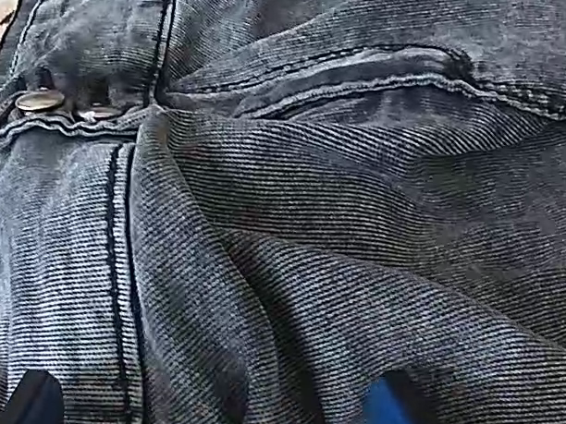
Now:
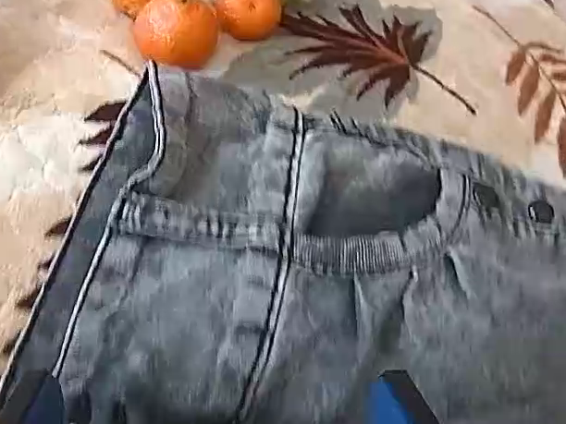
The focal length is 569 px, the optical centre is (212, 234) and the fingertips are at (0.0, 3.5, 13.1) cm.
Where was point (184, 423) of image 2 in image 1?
[104, 75]
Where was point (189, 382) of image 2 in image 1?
[104, 47]
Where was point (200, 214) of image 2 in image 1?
out of view
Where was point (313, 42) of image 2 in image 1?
out of view
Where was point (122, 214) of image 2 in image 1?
out of view
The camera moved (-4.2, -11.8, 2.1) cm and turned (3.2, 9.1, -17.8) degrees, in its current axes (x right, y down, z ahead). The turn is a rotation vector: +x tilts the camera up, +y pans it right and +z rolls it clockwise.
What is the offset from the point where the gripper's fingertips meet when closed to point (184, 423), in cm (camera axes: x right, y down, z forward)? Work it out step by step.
In image 1: (104, 75)
Lens distortion: small
Without the rotation = (104, 75) rotated by (-3.2, -9.1, 17.8) degrees = (62, 63)
Shift in y = 63 - 423 = -360 px
Pixels from centre = 63 - 234 = -171 px
Depth = (focal length · move down - pixels from centre · move ahead) / shift = (569 · (-11.8) - (-171) · 2.1) / (-360) = (-6714.2 - (-359.1)) / (-360) = -6355.1 / (-360) = 17.7 cm
Right of the camera ≈ -0.9 cm
Down from the camera ≈ 6.1 cm
From the fingertips = (right, down, depth) - fingertips = (-0.9, 6.1, 17.7) - (0.0, 3.5, 13.1) = (-0.9, 2.6, 4.6) cm
Would closing now pinch that exact spot? no
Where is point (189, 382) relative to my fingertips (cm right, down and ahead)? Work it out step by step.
In image 1: (104, 47)
Lens distortion: small
Without the rotation = (104, 47) rotated by (-3.2, -9.1, 17.8) degrees = (71, 37)
Shift in y = 37 - 382 = -345 px
Pixels from centre = 37 - 234 = -197 px
Depth = (focal length · move down - pixels from centre · move ahead) / shift = (569 · (-11.8) - (-197) · 2.1) / (-345) = (-6714.2 - (-413.7)) / (-345) = -6300.5 / (-345) = 18.3 cm
Right of the camera ≈ -0.8 cm
Down from the camera ≈ 4.9 cm
From the fingertips = (right, down, depth) - fingertips = (-0.8, 4.9, 18.3) - (0.0, 3.5, 13.1) = (-0.8, 1.4, 5.2) cm
Would closing now pinch that exact spot? no
